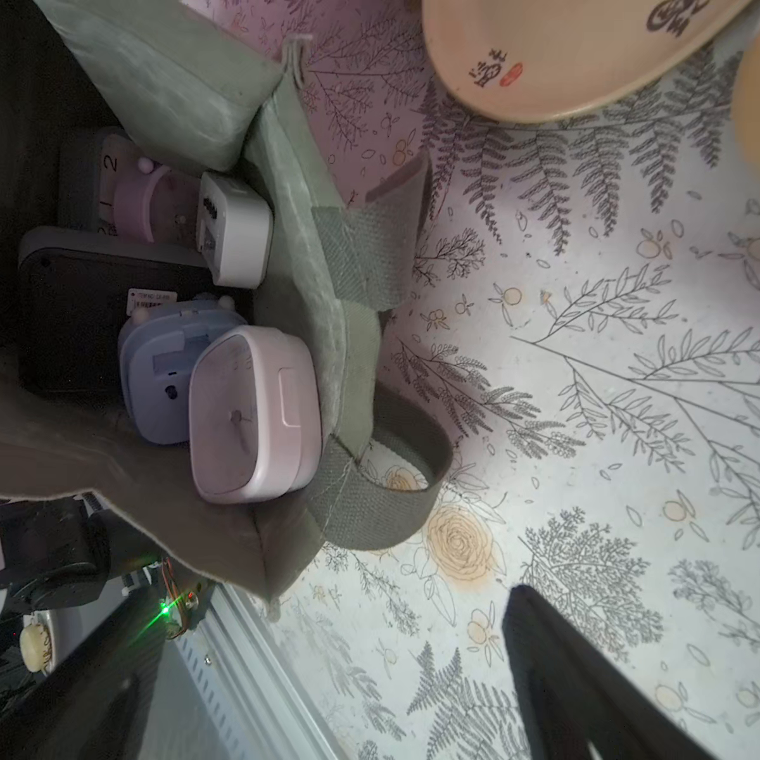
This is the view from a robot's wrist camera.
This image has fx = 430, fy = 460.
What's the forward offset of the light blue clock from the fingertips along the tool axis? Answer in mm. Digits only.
154
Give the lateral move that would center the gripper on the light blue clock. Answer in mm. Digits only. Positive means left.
+104
